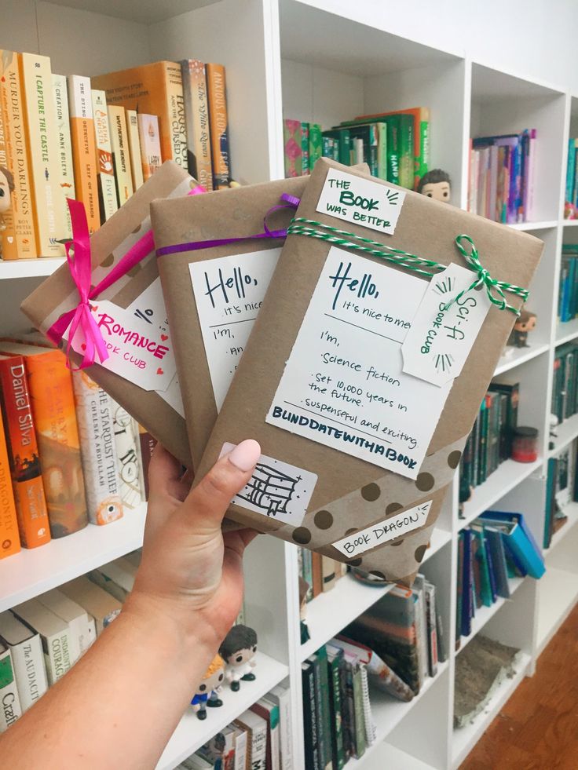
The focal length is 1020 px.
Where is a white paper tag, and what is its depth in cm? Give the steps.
Location: (360, 367)
Edges: (345, 251), (369, 461)
Size in pixels = √((369 − 345)² + (461 − 251)²) = 211 px
Real size ≈ 12.1 cm
Distance = focal length × real size ÷ size in pixels = 1020 × 12.1 ÷ 211 = 58.5 cm
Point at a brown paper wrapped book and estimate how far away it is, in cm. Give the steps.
Location: (357, 366)
Edges: (320, 551), (407, 193)
Size in pixels = √((407 − 320)² + (551 − 193)²) = 368 px
Real size ≈ 21.2 cm
Distance = focal length × real size ÷ size in pixels = 1020 × 21.2 ÷ 368 = 58.8 cm
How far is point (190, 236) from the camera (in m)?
0.58
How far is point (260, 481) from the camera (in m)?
0.59
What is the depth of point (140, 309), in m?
0.61
